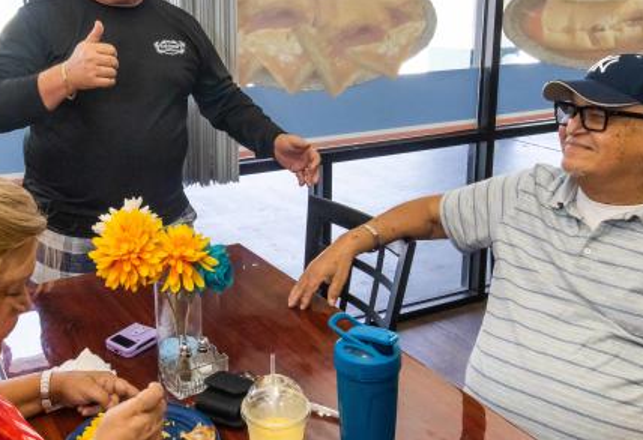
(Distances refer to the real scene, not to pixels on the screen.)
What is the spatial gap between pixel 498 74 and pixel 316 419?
8.25 feet

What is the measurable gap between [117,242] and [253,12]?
1.73 metres

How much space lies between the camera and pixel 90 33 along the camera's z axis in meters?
2.13

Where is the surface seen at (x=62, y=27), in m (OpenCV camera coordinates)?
(-0.74, -0.55, 2.21)

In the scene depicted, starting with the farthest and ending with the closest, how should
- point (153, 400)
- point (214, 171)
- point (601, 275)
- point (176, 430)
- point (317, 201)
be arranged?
1. point (214, 171)
2. point (317, 201)
3. point (601, 275)
4. point (176, 430)
5. point (153, 400)

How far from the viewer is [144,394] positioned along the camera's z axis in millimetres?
1032

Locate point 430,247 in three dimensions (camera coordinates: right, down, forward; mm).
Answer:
(614, 148, 4380)

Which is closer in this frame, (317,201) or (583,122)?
(583,122)

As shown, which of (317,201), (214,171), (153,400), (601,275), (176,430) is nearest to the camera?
(153,400)

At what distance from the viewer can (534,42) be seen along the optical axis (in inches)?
139

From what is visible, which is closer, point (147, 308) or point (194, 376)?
point (194, 376)

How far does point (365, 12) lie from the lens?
10.1ft

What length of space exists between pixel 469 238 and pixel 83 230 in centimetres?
110

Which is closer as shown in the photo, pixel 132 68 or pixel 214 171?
pixel 132 68

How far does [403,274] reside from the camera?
73.2 inches

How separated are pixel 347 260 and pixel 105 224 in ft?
2.20

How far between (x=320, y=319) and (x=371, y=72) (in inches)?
66.6

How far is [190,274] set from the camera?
1301mm

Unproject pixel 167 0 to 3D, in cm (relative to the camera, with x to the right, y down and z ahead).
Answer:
(-50, -72, 254)

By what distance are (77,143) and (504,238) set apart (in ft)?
3.92

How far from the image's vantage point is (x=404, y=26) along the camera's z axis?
319 cm

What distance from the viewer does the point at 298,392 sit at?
1201mm

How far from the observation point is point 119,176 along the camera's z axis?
2.21 meters
